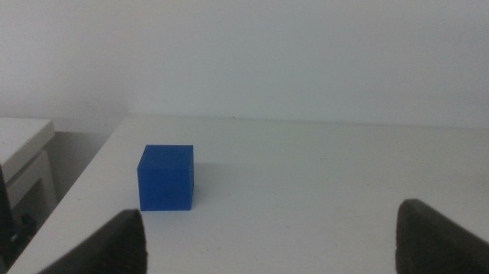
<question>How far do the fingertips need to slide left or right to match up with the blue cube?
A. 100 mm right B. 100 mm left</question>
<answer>B.</answer>
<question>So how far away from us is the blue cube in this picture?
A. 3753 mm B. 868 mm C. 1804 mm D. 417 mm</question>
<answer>D.</answer>
